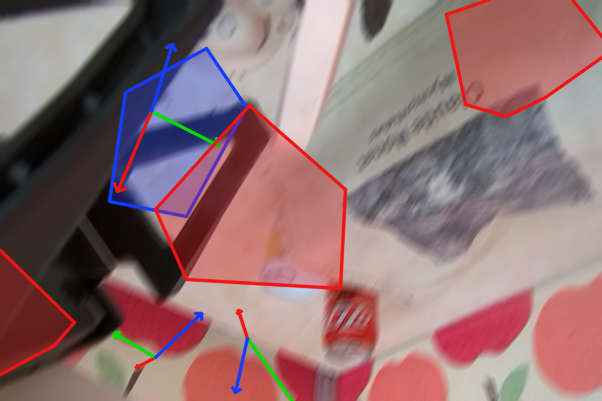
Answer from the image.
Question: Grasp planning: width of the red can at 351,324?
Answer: 62 mm

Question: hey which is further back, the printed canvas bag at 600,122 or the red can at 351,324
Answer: The red can

